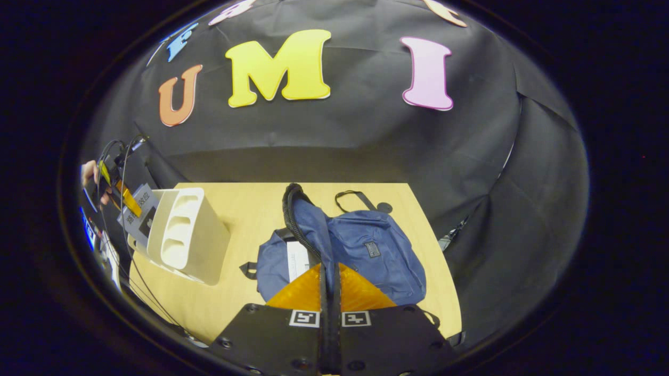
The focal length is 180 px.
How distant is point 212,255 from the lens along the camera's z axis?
0.33 metres

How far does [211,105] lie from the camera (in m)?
0.48

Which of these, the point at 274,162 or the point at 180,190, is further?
the point at 274,162

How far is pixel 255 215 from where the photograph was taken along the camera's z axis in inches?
21.89

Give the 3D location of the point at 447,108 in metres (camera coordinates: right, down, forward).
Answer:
(0.368, -0.307, 0.433)

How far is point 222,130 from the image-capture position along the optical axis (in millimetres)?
550

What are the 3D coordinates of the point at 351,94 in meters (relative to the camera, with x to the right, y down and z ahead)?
(0.053, -0.326, 0.466)

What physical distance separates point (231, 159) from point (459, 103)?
899 mm

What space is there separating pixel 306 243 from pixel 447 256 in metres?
1.38

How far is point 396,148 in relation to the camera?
1.897 ft

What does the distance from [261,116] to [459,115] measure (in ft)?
2.26

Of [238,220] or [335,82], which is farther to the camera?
[238,220]

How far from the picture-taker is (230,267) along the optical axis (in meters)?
0.37

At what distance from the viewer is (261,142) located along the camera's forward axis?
0.58 metres

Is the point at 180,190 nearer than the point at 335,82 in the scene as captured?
Yes

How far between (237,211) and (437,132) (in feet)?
2.58

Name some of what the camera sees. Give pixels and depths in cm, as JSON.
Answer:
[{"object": "schoolbag", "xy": [358, 251], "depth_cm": 38.6}]

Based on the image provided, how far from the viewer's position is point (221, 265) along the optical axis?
0.36 m
